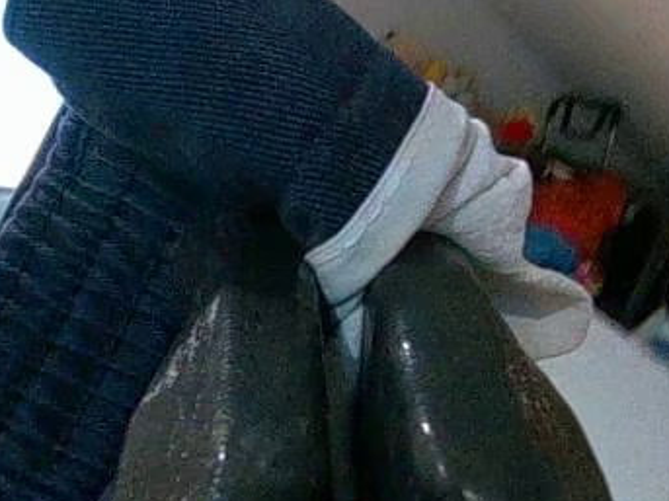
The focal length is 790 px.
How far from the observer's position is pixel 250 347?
0.066 meters

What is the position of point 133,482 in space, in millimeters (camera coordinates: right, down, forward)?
(-16, 18, 62)

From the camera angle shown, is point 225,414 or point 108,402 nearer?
point 225,414

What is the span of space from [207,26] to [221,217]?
0.071ft

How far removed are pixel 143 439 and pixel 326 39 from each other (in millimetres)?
44

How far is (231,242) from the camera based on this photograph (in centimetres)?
8.2

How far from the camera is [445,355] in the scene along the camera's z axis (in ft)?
0.220

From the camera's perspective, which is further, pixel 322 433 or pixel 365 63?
pixel 365 63

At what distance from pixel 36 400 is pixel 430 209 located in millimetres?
56

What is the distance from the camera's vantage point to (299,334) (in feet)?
0.224

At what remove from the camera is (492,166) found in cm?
9.0

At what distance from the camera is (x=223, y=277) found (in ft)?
0.247

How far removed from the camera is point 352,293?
7.9 cm

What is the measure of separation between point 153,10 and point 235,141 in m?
0.017

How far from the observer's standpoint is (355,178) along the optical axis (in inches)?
3.11

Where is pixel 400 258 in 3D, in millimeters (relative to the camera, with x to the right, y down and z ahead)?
(7, 1, 81)

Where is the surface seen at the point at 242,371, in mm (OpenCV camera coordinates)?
(-7, 10, 64)

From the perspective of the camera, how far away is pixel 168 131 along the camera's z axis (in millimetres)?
84

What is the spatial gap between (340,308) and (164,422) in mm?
22
